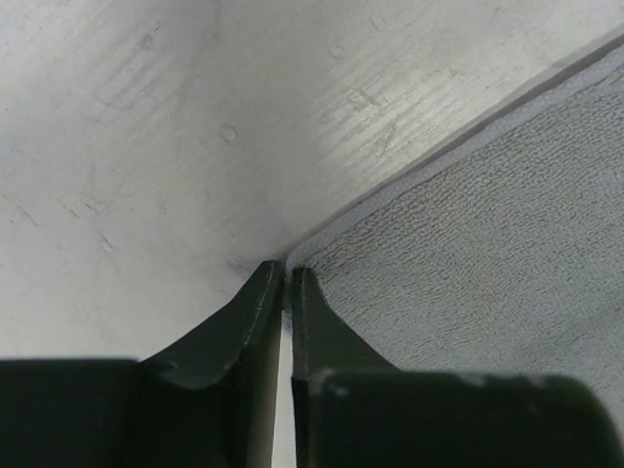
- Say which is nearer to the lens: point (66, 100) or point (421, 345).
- Point (66, 100)
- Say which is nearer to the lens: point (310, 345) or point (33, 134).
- Point (310, 345)
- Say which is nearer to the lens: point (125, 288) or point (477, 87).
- Point (477, 87)
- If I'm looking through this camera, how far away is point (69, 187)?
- 0.132 m
